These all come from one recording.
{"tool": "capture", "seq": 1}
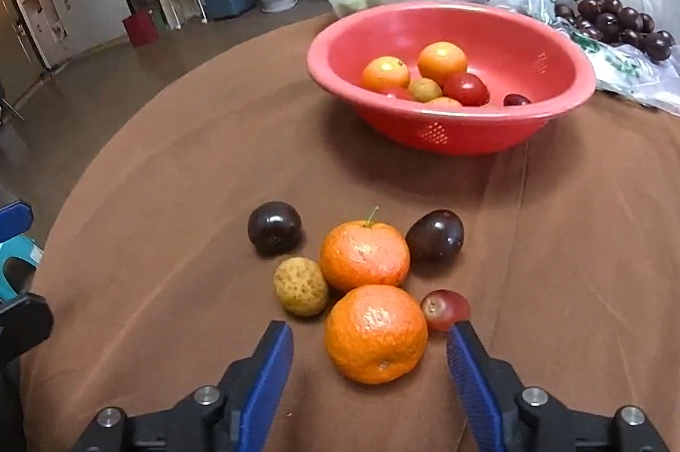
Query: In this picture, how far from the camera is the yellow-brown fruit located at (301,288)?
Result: about 15.0 centimetres
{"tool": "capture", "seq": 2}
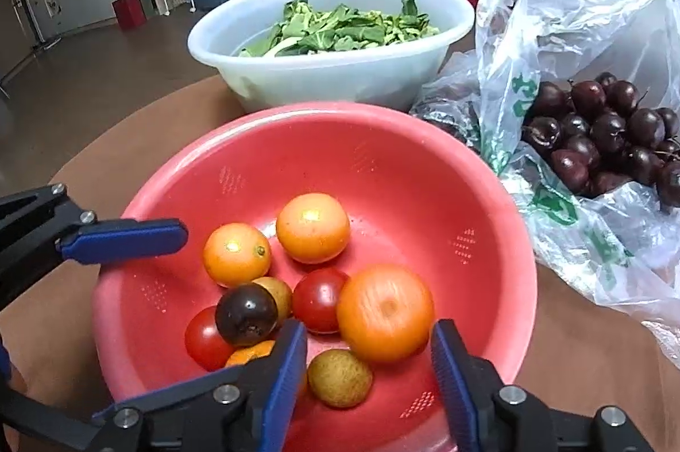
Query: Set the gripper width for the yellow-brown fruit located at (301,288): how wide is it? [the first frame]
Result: about 2.3 centimetres
